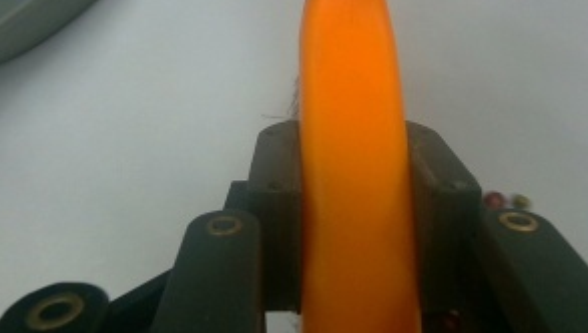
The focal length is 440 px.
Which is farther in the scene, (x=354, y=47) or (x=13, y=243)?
(x=13, y=243)

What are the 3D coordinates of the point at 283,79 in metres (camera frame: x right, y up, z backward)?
(-0.004, 0.034, -0.172)

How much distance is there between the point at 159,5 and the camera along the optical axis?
20.0 centimetres

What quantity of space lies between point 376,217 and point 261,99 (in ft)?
0.343

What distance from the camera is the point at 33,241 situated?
0.610ft

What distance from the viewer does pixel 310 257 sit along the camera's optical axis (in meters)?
0.079

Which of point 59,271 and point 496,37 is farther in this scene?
point 59,271

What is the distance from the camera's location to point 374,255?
0.077 meters

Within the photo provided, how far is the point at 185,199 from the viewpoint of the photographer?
17.0 centimetres

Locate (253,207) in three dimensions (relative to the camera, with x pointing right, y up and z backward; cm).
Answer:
(-0.7, -0.7, -7.7)

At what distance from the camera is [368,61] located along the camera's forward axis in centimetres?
7.8

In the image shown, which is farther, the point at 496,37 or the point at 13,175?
the point at 13,175

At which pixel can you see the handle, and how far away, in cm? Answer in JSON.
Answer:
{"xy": [350, 103], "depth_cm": 7.6}

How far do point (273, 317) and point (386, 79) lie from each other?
0.096 metres

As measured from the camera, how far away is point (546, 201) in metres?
0.134

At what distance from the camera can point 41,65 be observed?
21.0 cm

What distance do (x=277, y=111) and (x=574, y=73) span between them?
104 millimetres

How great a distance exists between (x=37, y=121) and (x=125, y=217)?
7.0cm
